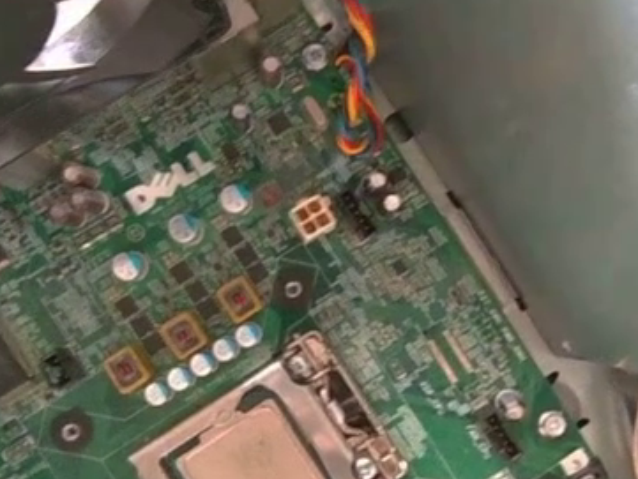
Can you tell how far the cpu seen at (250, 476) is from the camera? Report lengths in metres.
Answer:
The camera is separated from the cpu seen at (250, 476) by 0.198 m.
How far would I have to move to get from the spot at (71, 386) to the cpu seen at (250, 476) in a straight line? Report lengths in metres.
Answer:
As the crow flies, the spot at (71, 386) to the cpu seen at (250, 476) is 0.058 m.
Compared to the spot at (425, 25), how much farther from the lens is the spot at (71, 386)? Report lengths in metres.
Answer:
From the camera, the spot at (71, 386) is more distant than the spot at (425, 25) by 0.037 m.
